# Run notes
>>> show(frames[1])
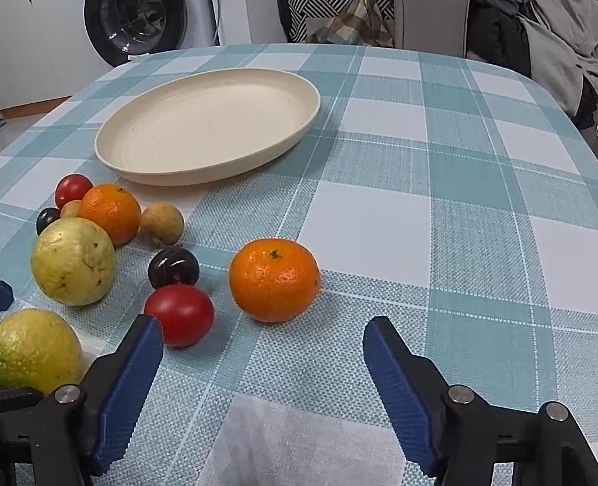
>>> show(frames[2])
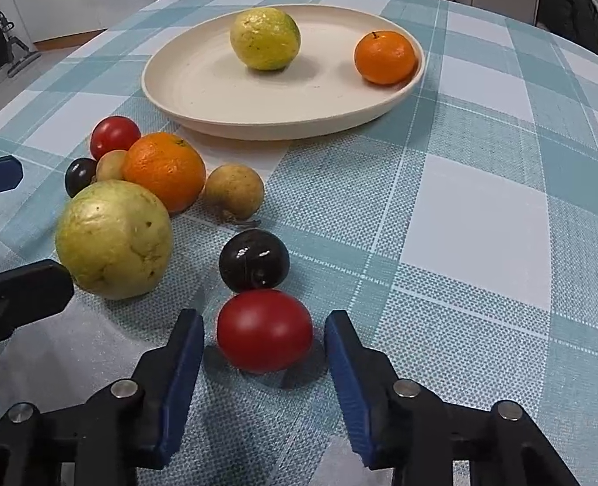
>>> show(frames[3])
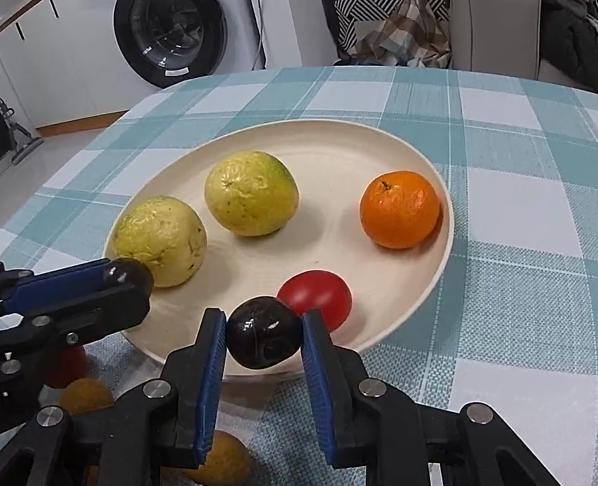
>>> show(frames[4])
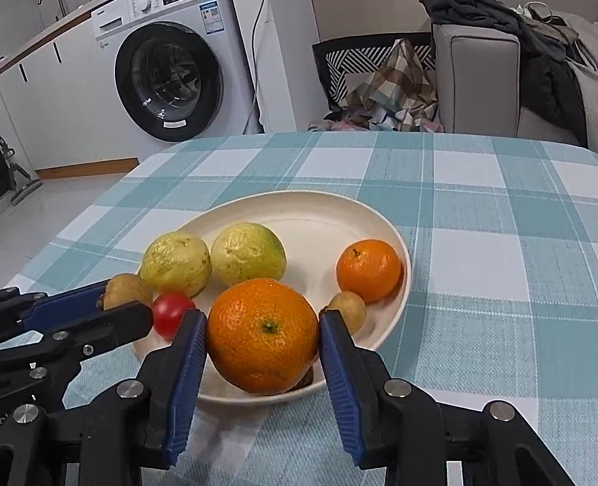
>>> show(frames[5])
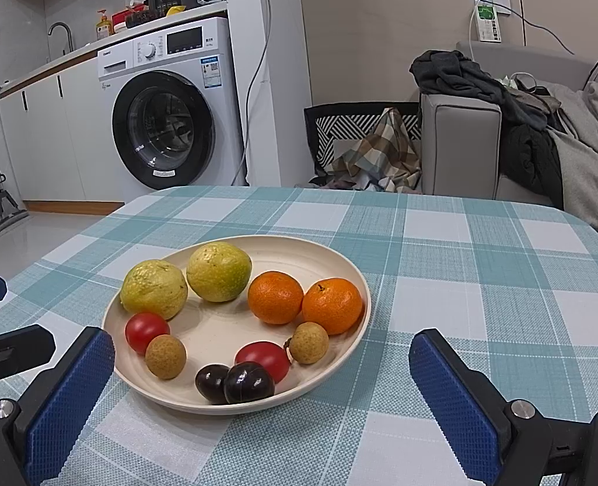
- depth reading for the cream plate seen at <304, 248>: 0.315 m
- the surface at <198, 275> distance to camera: 0.261 m
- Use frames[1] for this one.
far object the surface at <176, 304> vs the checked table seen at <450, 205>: the checked table seen at <450, 205>
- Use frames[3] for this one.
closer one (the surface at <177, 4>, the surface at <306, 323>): the surface at <306, 323>
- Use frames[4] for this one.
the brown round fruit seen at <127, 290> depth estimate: 0.165 m
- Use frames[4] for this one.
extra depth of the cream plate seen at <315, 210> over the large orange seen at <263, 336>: 0.191 m
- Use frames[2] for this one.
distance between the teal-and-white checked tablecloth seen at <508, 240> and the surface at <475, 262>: 0.025 m
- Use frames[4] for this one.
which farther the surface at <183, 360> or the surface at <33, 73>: the surface at <33, 73>
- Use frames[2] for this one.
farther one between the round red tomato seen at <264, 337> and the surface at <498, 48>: the surface at <498, 48>
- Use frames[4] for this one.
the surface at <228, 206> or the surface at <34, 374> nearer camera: the surface at <34, 374>
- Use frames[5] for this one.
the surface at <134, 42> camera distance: 1.077 m
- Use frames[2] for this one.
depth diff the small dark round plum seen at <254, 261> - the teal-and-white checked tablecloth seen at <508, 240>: -0.024 m
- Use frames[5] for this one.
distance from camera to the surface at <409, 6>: 1.229 m
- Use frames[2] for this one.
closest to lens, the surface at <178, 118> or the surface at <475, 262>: the surface at <475, 262>
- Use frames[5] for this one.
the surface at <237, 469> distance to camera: 0.158 m
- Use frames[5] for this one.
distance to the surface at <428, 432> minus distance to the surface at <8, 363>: 0.065 m
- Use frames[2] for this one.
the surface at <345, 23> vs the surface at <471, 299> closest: the surface at <471, 299>
